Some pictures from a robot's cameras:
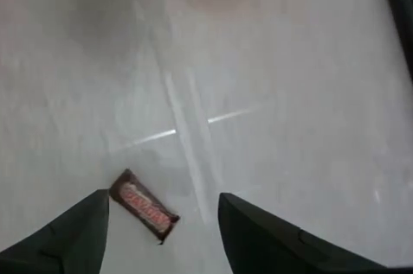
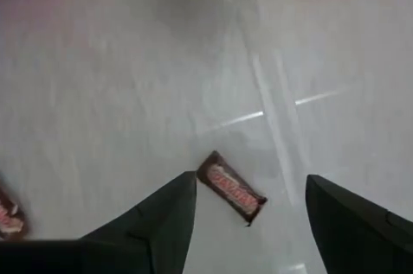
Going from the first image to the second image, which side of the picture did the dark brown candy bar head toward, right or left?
right
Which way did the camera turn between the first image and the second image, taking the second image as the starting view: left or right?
right
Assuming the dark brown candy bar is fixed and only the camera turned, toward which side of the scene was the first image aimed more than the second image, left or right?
right
